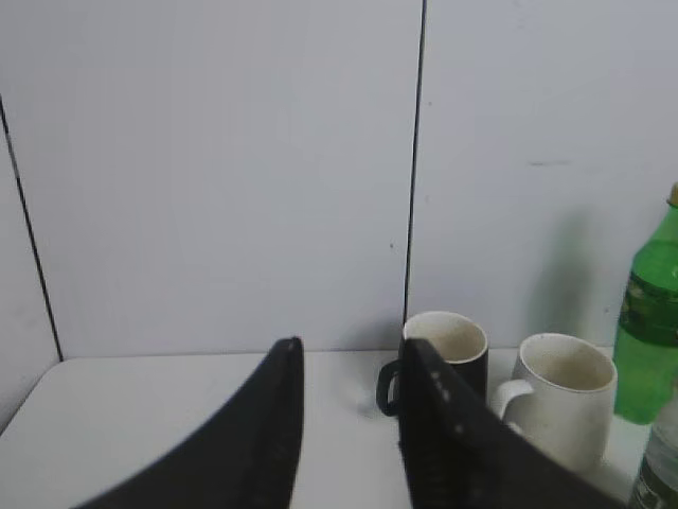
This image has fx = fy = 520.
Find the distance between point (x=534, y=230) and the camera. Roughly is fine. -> about 58 cm
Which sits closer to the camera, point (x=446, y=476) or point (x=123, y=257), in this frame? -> point (x=446, y=476)
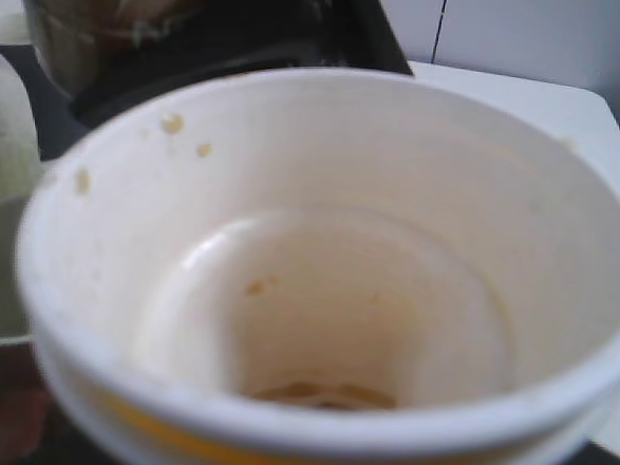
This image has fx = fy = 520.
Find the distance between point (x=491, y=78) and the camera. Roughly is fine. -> about 61 cm
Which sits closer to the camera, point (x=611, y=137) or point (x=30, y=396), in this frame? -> point (x=30, y=396)
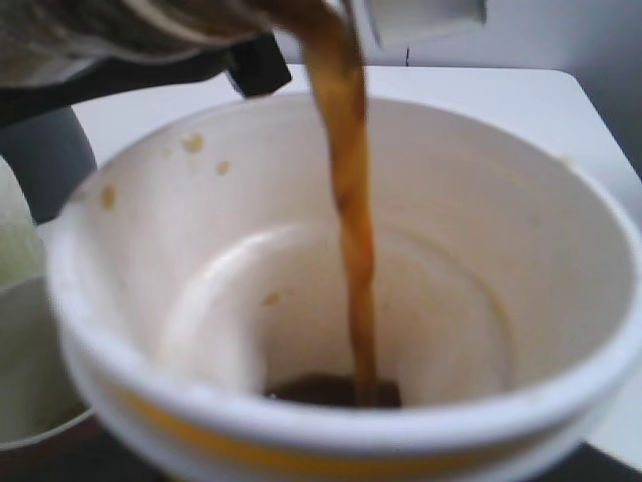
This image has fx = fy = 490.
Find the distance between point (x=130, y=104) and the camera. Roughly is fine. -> about 53 cm
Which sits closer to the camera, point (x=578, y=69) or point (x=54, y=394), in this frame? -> point (x=54, y=394)
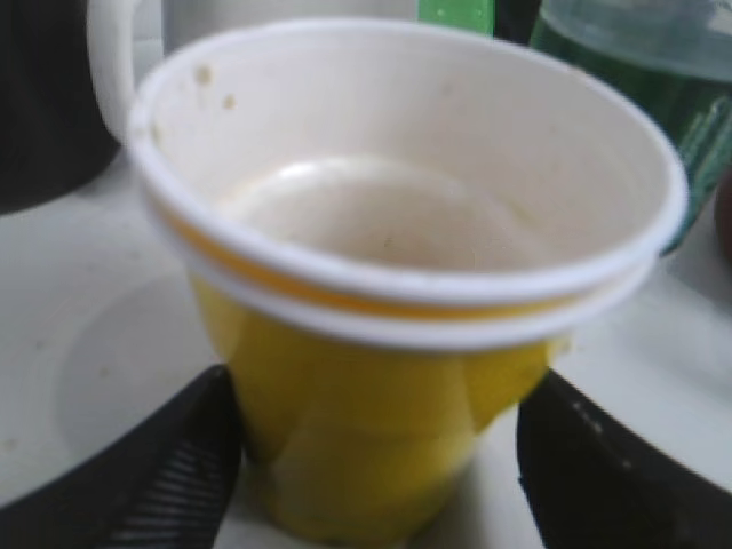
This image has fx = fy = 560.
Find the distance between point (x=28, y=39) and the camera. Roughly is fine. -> about 16 cm
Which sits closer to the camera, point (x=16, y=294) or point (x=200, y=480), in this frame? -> point (x=200, y=480)
